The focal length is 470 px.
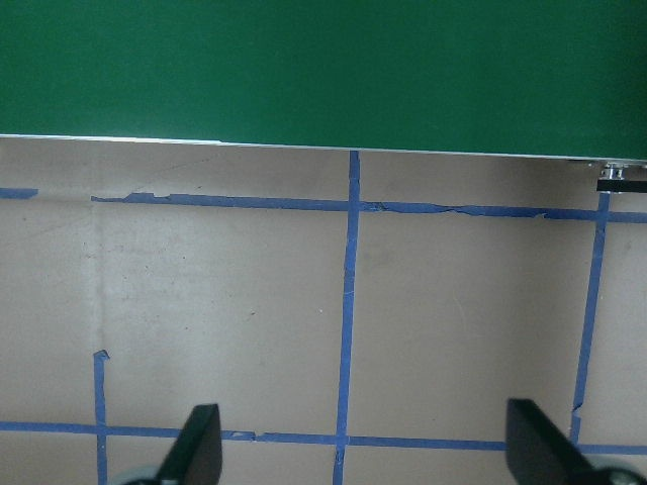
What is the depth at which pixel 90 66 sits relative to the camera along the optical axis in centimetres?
36.1

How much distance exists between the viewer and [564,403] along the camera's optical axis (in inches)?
18.62

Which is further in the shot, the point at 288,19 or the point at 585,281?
the point at 585,281

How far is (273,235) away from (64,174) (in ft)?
0.681

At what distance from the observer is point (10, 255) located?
456mm

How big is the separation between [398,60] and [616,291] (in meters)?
0.311

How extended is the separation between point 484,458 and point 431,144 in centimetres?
33.1

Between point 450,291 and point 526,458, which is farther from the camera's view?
point 450,291

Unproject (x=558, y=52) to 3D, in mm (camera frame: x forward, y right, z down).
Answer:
(360, 178, -147)

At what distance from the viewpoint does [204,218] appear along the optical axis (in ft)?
1.477

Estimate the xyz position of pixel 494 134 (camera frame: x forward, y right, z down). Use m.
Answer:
(0.366, 0.131, -0.084)

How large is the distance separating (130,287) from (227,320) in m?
0.101

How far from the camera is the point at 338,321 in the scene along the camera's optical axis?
0.463m

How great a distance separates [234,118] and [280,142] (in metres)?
0.041

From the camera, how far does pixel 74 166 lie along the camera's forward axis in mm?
444

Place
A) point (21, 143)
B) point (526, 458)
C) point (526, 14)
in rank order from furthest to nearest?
point (21, 143) → point (526, 14) → point (526, 458)

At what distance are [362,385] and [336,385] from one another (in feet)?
0.087

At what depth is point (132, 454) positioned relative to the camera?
19.08 inches

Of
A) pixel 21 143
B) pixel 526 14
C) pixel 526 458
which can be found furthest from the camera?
pixel 21 143

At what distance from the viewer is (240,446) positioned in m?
0.482

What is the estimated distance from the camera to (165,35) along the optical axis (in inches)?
14.11

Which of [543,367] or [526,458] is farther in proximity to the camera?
[543,367]

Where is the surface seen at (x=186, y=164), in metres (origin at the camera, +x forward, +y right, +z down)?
(0.443, -0.134, -0.074)
